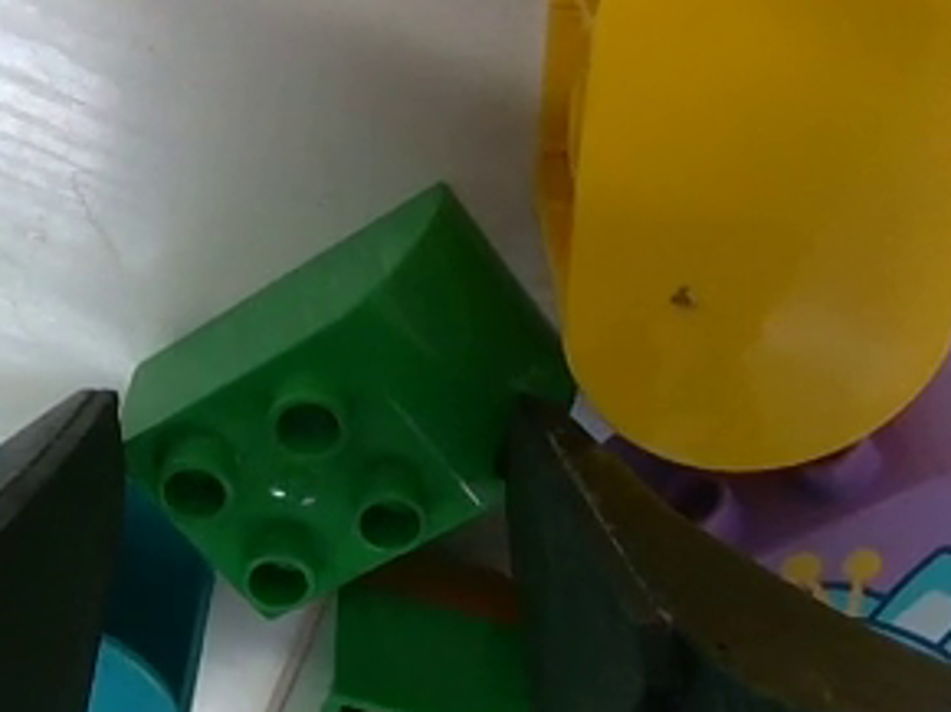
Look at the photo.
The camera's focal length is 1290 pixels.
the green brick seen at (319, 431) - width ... 5 cm
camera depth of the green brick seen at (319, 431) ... 14 cm
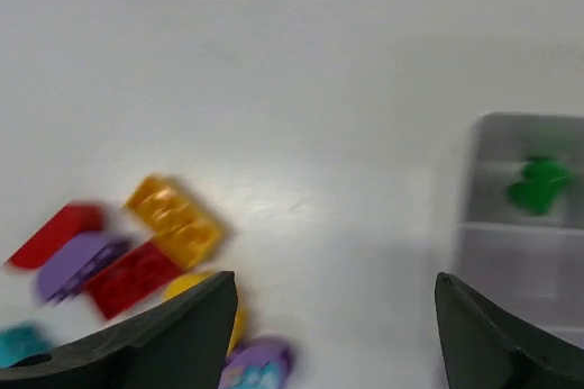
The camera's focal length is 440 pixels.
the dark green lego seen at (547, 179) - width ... 4 cm
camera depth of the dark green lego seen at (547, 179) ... 28 cm
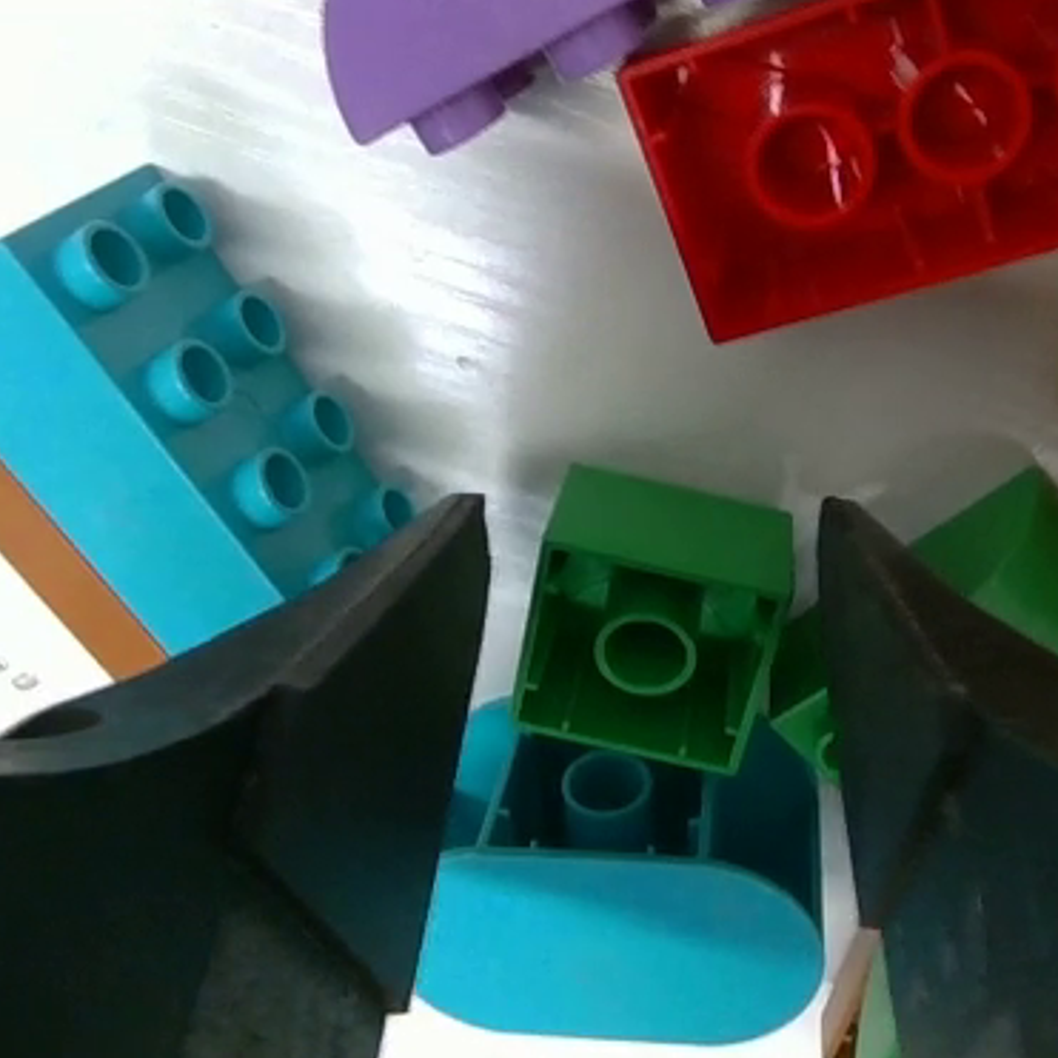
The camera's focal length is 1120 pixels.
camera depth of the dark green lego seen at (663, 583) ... 14 cm
